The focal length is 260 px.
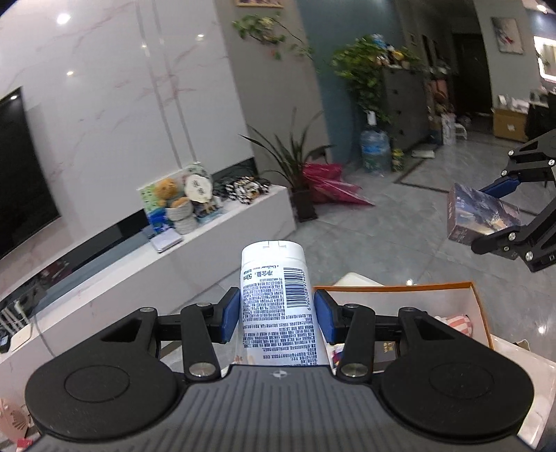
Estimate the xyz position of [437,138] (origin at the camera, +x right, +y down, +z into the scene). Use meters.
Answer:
(1.744, -1.016, 2.221)

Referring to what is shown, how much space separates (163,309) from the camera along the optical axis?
108.9 cm

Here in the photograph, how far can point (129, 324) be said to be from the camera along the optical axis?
0.258ft

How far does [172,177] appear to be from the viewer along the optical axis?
3.793 feet

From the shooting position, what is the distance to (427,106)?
193.4 centimetres

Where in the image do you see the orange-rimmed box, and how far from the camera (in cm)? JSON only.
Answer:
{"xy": [399, 290], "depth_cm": 35.3}

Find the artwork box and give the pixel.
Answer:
[481,216]

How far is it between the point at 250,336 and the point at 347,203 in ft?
5.246

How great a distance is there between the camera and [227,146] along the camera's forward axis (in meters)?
1.322

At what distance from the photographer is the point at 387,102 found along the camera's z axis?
1.533 metres

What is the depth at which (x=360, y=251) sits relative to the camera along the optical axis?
121.4 cm

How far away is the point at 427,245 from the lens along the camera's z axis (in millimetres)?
1125

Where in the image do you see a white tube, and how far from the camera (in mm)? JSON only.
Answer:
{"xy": [274, 298], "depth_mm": 121}

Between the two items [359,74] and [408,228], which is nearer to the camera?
[408,228]

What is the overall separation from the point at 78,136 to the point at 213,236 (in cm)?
82.5

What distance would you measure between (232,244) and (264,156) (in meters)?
0.573

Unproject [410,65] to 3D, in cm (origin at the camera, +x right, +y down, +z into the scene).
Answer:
(114.9, -142.7, 160.2)

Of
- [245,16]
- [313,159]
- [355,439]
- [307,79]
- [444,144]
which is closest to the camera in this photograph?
[355,439]

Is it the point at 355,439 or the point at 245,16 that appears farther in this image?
the point at 245,16

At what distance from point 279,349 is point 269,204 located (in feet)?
4.057
